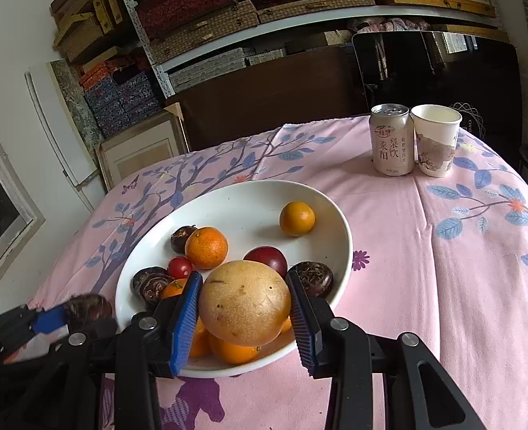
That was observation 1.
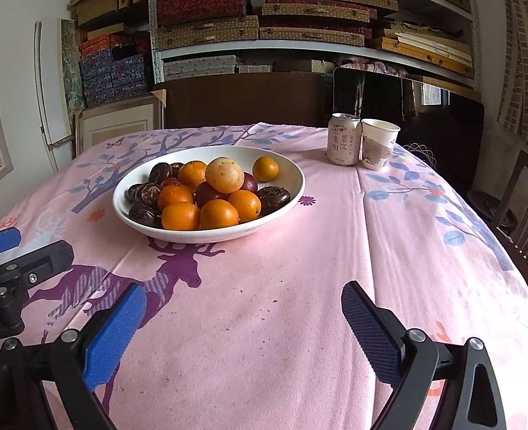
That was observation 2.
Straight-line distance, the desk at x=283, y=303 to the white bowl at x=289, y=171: 20.8 cm.
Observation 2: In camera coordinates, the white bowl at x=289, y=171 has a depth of 35.2 cm.
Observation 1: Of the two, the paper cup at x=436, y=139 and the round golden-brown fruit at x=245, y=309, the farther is the paper cup.
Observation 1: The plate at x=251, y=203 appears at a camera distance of 32.8 cm.
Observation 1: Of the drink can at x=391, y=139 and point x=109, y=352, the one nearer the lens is point x=109, y=352.
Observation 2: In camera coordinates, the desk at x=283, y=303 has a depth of 19.6 cm.
